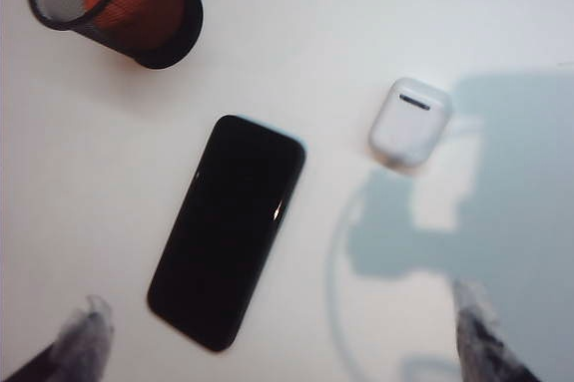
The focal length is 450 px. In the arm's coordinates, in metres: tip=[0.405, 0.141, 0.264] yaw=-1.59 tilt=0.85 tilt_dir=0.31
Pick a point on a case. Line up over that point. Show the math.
Case: pixel (408, 122)
Spot straight below the gripper: (429, 276)
Offset right in the image ≈ -0.006 m
Offset up in the image ≈ 0.098 m
Image right, in the arm's axes = (cos(yaw), sin(yaw)) = (cos(-1.59), sin(-1.59)) = (-0.019, -1.000)
Image up, in the arm's axes = (-sin(yaw), cos(yaw)) = (1.000, -0.019)
Move = offset right × image right + offset up × image up = -0.006 × (-0.019, -1.000) + 0.098 × (1.000, -0.019) = (0.098, 0.004) m
New position = tip + move = (0.405, 0.141) + (0.098, 0.004) = (0.503, 0.145) m
Length of the move = √(0.098² + 0.004²) = 0.098 m
Lined up already (within 0.02 m)? 0.098 ≥ 0.02, so no
